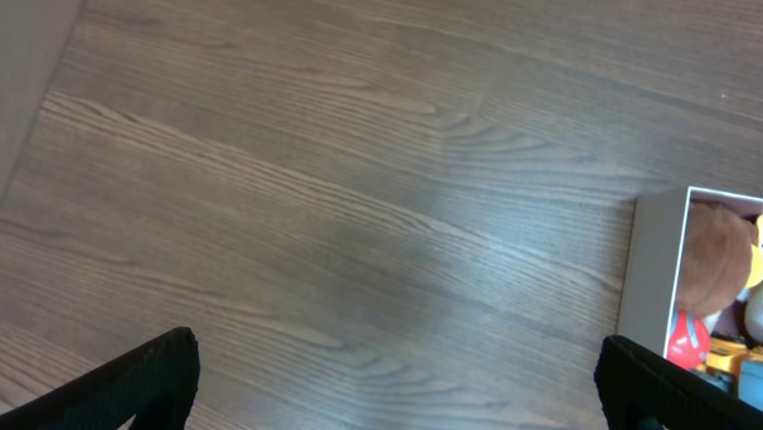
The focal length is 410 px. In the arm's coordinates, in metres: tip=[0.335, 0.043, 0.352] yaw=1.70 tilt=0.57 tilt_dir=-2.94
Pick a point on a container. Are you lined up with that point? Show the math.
Container: pixel (651, 273)
Where the gripper would land: (414, 270)
Gap right in the picture ≈ 0.226 m
Gap up in the picture ≈ 0.002 m
Picture right, in the arm's axes = (cos(yaw), sin(yaw)) = (cos(1.70), sin(1.70)) = (-0.129, 0.992)
Picture up, in the arm's axes = (-sin(yaw), cos(yaw)) = (-0.992, -0.129)
Move = gap right × picture right + gap up × picture up = 0.226 × (-0.129, 0.992) + 0.002 × (-0.992, -0.129) = (-0.031, 0.224) m
New position = tip + move = (0.335, 0.043) + (-0.031, 0.224) = (0.304, 0.267) m
Length of the move = √((-0.031)² + 0.224²) = 0.226 m
Lined up (within 0.02 m)? 0.226 ≥ 0.02, so no
